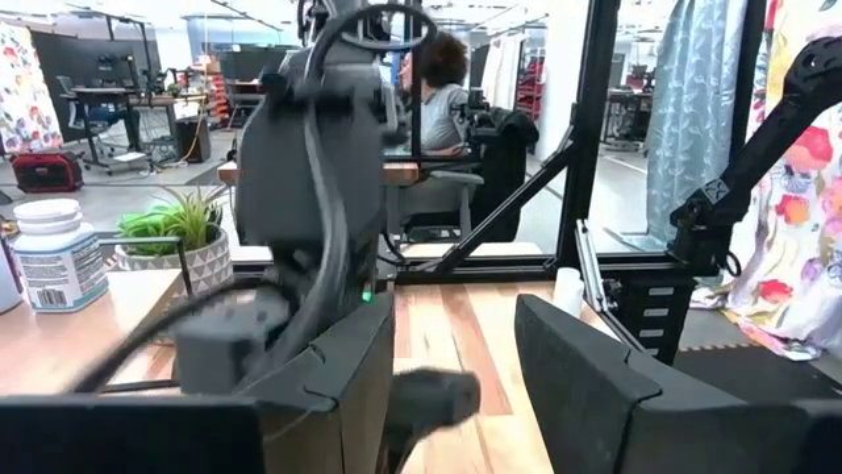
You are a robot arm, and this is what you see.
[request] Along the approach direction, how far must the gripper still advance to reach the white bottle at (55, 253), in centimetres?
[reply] approx. 20.1 cm
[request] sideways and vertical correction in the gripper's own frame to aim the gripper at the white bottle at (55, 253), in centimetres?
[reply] 29.2 cm to the left, then 6.4 cm down
